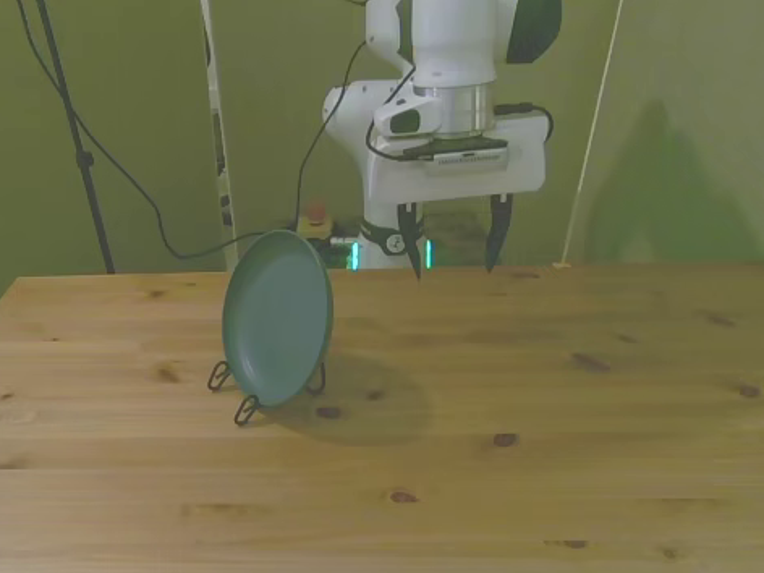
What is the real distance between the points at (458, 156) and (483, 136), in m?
0.032
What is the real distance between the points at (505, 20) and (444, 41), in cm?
11.2
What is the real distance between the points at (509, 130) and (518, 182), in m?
0.059
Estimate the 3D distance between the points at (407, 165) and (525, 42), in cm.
18.4
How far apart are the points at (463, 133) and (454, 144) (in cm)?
2.0
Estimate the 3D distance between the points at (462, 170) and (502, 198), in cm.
6.1
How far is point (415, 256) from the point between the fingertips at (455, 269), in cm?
5.8
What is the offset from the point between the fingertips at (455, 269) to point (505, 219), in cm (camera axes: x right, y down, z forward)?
4.7, -5.5, -4.2
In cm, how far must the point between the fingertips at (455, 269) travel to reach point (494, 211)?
8.5
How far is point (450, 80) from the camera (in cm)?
62.8
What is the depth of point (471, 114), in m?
0.640
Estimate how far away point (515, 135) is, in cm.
67.4
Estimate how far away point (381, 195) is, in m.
0.706
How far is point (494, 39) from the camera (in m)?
0.622
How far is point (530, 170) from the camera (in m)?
0.692
